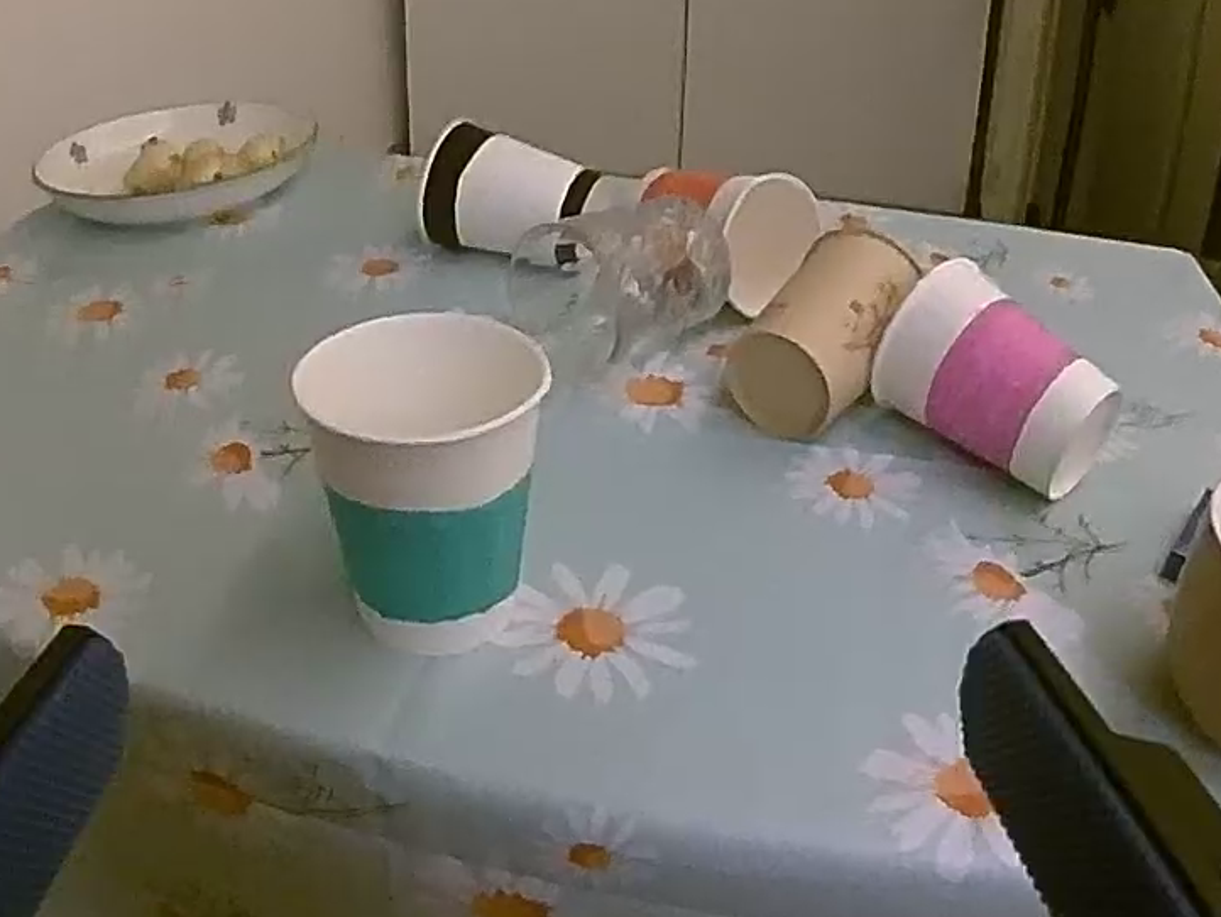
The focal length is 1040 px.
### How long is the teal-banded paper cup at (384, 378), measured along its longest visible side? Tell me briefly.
Best guess, 0.103 m.

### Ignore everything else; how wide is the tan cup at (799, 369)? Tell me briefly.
The tan cup at (799, 369): about 0.050 m.

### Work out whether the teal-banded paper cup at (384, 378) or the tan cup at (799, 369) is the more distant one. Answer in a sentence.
The tan cup is more distant.

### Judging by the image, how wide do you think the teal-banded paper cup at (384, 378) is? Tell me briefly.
0.062 m or so.

